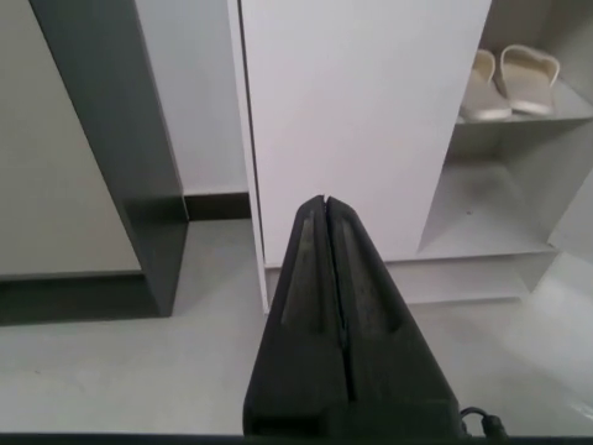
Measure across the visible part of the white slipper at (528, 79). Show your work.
Physical size ~ 9.1 cm
Edge pixels: (495, 75), (553, 83)
Apparent size = sqrt((553 - 495)**2 + (83 - 75)**2) = 59 px
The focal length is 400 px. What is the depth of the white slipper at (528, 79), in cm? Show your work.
Distance from the camera = focal length * physical size / apparent size = 400 * 9.1 / 59 = 61.7 cm
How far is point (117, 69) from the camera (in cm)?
59.4
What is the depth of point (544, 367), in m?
0.733
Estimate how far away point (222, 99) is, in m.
0.799
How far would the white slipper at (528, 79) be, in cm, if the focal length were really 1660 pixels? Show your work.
Distance from the camera = focal length * physical size / apparent size = 1660 * 9.1 / 59 = 256.0 cm
